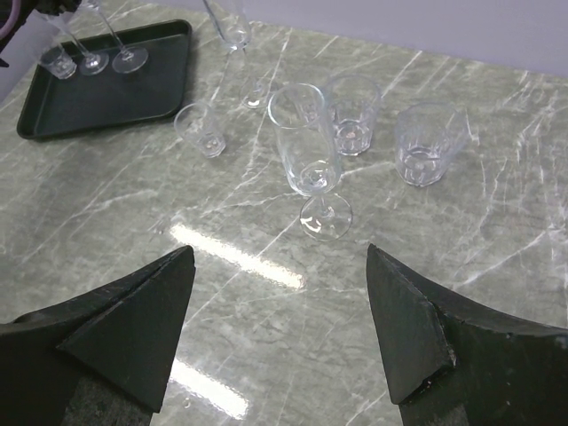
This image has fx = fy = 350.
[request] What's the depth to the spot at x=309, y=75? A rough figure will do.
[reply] 0.60 metres
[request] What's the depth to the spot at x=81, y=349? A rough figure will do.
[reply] 0.07 metres
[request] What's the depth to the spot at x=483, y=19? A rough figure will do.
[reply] 0.50 metres
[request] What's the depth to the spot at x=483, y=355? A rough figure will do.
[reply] 0.06 metres
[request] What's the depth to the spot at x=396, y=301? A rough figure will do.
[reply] 0.10 metres
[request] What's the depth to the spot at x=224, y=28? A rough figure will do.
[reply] 0.47 metres
